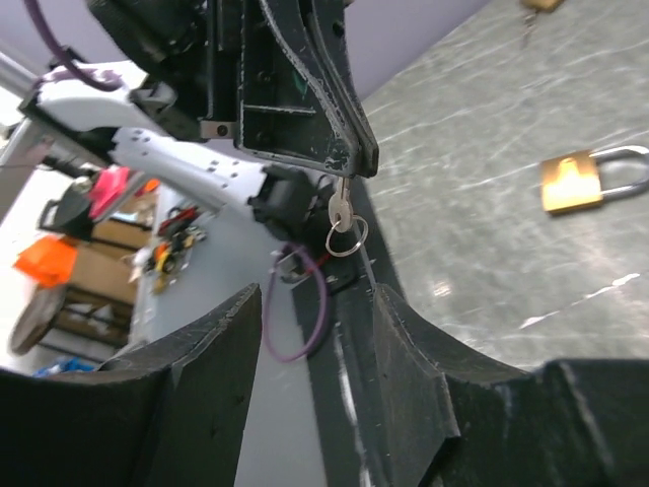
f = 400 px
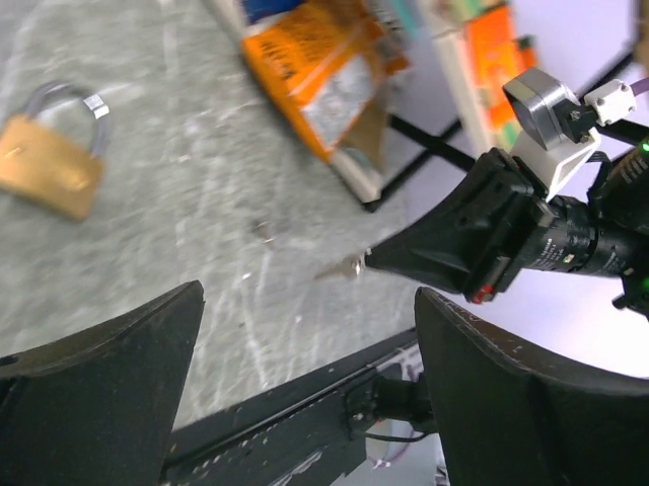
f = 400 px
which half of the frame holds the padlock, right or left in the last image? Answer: Left.
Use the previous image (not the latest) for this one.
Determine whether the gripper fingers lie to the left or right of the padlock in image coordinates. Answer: Left.
